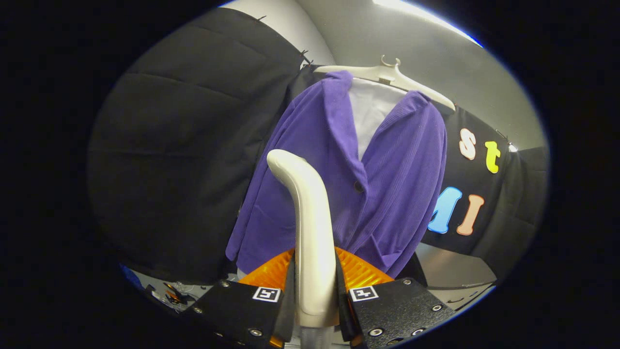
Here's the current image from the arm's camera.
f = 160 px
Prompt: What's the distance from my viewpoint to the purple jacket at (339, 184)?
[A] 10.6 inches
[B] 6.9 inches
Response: A

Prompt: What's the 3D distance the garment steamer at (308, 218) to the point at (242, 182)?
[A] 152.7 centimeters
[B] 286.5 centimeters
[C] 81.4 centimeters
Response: C

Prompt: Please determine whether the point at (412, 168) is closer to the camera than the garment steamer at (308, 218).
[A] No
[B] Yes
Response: A

